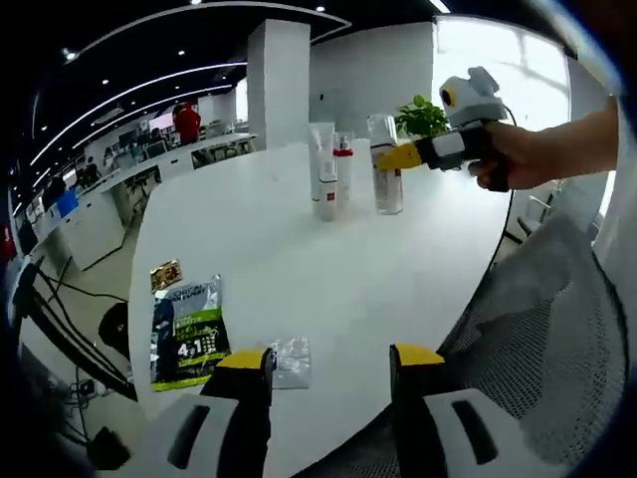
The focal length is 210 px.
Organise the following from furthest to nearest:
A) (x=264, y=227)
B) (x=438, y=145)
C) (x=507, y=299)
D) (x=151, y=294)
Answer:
(x=264, y=227) > (x=151, y=294) > (x=507, y=299) > (x=438, y=145)

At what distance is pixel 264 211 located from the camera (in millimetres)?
439

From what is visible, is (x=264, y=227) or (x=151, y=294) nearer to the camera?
(x=151, y=294)

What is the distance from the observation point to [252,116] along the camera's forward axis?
7.907 ft

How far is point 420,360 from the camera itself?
0.084m

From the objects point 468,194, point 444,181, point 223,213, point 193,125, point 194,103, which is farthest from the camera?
point 194,103

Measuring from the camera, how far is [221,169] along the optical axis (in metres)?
0.767

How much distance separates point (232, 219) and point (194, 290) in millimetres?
202

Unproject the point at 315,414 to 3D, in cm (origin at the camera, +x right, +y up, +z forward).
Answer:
(-1.2, -14.5, 14.7)

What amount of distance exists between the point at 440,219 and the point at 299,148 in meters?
0.868

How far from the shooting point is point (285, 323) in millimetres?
226

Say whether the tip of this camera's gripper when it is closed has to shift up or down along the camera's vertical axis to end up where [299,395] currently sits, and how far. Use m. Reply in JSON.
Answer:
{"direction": "down", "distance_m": 0.082}

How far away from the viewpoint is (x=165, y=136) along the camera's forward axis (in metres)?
2.776

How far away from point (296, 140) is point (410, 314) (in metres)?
3.028

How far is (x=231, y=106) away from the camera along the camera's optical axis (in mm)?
4338

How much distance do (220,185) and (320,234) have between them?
0.455 metres

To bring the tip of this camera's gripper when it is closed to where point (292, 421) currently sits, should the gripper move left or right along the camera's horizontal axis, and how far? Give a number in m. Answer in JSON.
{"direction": "left", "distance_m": 0.030}

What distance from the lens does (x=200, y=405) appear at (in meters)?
0.048

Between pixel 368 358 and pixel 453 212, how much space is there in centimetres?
43.5

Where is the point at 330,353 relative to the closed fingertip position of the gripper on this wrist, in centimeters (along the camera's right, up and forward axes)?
(0.5, -5.3, 7.4)

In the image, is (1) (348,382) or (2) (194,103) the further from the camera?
(2) (194,103)

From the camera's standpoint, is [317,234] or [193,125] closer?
[317,234]

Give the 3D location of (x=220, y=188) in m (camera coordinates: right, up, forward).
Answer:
(-0.340, 0.200, 0.579)

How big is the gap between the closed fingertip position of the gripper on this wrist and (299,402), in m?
0.095

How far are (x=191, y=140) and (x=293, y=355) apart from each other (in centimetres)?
427.3

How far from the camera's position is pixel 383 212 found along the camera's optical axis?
0.237 meters

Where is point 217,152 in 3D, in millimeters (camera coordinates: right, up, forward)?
(-2191, 1962, 3402)
